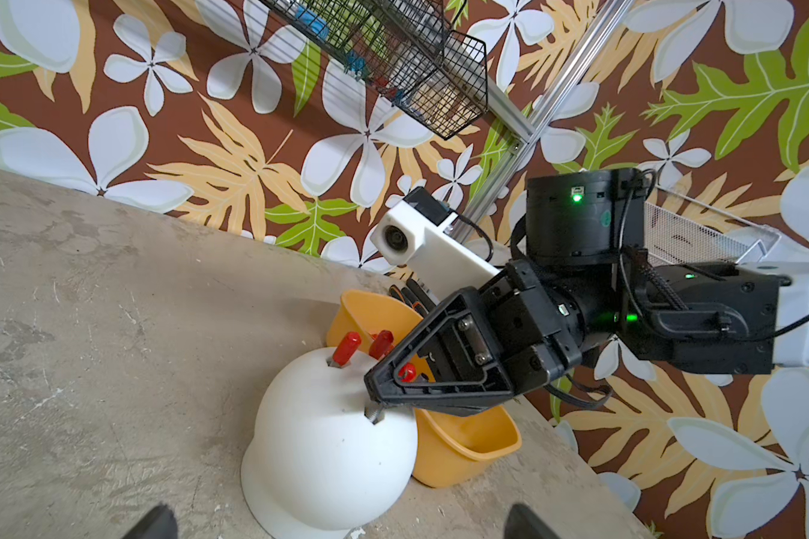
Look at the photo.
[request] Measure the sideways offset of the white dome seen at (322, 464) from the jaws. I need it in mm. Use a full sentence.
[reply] The lateral move that lines the hand up with the white dome seen at (322, 464) is 14 mm to the left.
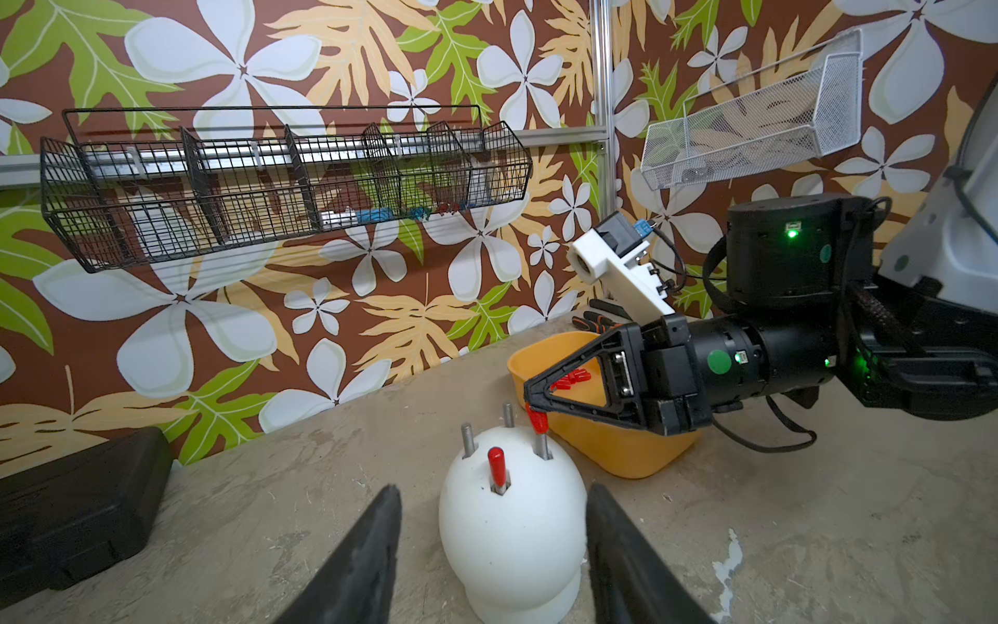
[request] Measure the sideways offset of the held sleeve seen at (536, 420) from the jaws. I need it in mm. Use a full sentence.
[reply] The lateral move that lines the hand up with the held sleeve seen at (536, 420) is 30 mm to the right.
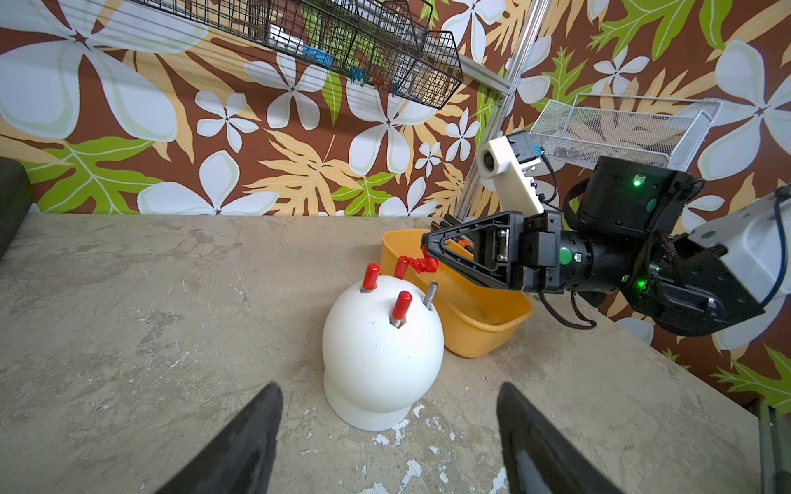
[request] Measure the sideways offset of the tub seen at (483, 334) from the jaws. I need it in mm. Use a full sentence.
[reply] The lateral move that lines the hand up with the tub seen at (483, 334) is 111 mm to the right.
